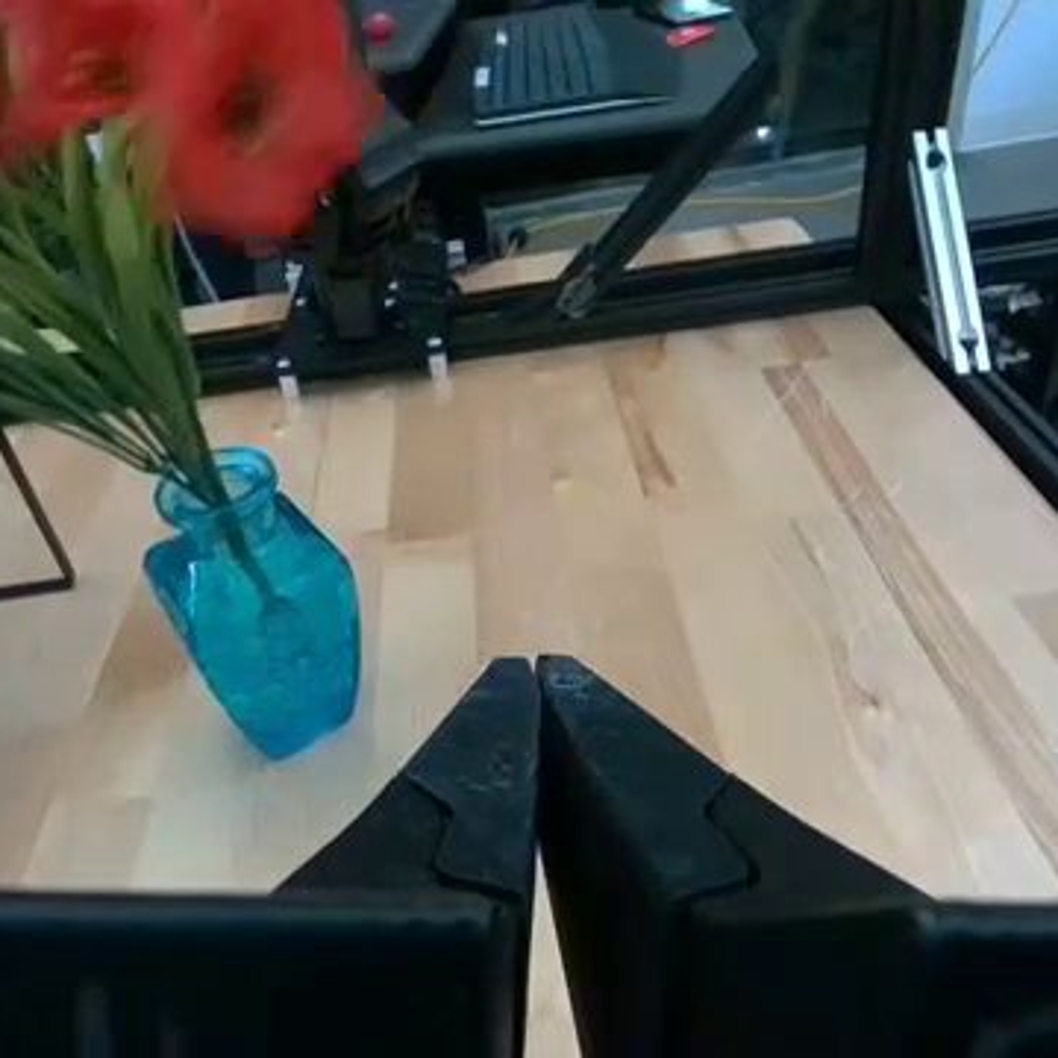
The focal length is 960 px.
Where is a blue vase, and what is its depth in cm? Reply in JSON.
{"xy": [254, 583], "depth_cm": 35.7}
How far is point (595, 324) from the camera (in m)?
0.671
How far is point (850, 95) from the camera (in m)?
0.620
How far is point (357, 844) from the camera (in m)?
0.064
